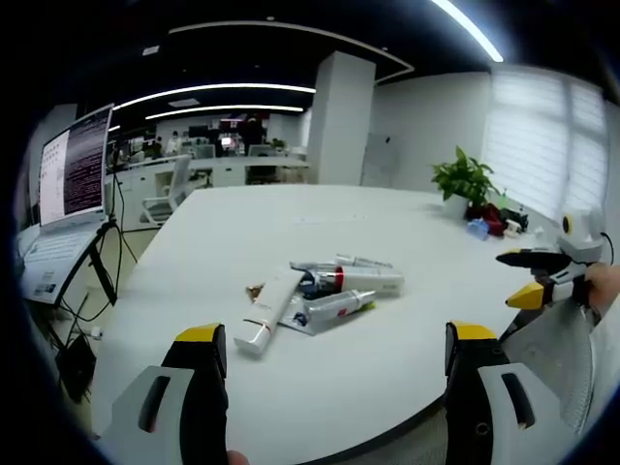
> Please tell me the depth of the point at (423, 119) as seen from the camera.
The camera is 234.7 centimeters from the point at (423, 119).
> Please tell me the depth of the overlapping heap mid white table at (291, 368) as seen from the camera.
The camera is 21.6 centimeters from the overlapping heap mid white table at (291, 368).
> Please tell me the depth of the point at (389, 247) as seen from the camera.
The camera is 55.8 centimeters from the point at (389, 247).
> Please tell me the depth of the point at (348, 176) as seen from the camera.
The camera is 303.7 centimeters from the point at (348, 176).
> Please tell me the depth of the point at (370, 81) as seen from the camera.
The camera is 229.6 centimeters from the point at (370, 81).
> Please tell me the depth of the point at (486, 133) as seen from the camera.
The camera is 157.7 centimeters from the point at (486, 133).
